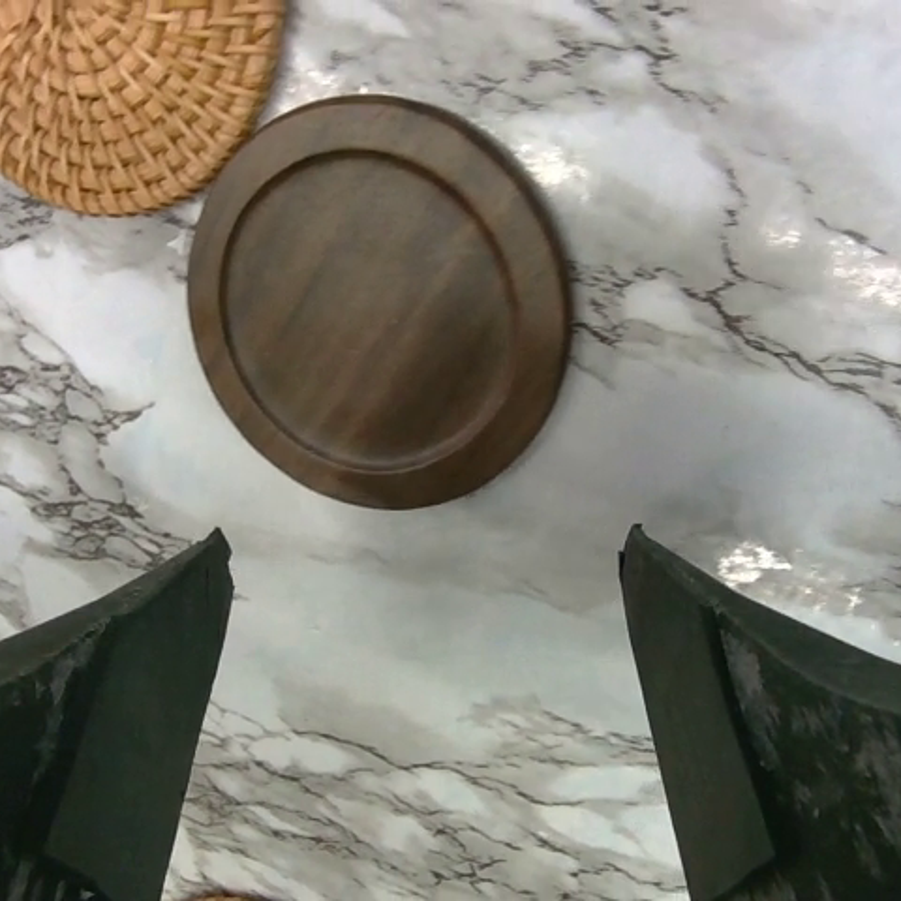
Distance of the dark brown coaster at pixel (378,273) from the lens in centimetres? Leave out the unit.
15.8
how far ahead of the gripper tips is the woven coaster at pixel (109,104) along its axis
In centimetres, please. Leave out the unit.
8.3
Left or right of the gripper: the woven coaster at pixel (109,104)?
left
